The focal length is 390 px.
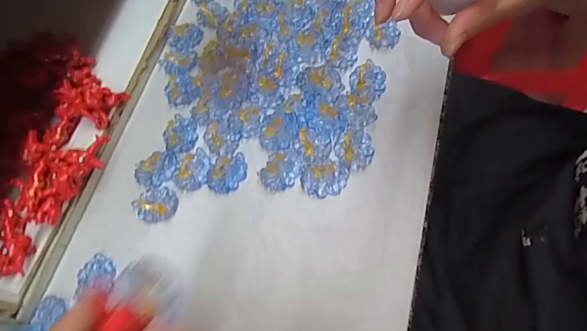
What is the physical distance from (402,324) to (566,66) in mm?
912

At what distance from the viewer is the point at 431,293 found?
35.5cm

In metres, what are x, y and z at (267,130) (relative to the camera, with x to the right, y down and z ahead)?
(-0.022, -0.030, 0.336)

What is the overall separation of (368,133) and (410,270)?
0.114 metres

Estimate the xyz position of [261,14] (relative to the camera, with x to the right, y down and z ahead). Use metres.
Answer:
(-0.031, -0.146, 0.384)

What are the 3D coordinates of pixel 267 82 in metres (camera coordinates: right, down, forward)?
(-0.024, -0.074, 0.354)

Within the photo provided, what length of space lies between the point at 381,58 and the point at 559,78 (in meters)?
0.805

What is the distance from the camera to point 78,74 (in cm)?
36.3

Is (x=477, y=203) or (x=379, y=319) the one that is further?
(x=477, y=203)

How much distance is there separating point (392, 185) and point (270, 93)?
135 mm

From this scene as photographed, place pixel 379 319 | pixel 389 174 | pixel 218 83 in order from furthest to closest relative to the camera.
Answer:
pixel 218 83 > pixel 389 174 > pixel 379 319

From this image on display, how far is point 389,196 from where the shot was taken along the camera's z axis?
1.010ft

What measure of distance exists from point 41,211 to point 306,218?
21.0 cm

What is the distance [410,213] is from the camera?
11.81 inches

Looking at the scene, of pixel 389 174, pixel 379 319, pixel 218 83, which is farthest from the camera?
pixel 218 83

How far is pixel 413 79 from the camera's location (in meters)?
0.344

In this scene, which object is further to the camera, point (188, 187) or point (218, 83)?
point (218, 83)

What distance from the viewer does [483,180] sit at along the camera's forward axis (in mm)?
393

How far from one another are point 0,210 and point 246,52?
0.806 ft

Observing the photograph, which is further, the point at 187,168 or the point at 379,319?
the point at 187,168

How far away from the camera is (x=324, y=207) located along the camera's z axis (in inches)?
12.31

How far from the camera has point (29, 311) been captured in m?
0.308

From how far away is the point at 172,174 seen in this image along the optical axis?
343 millimetres
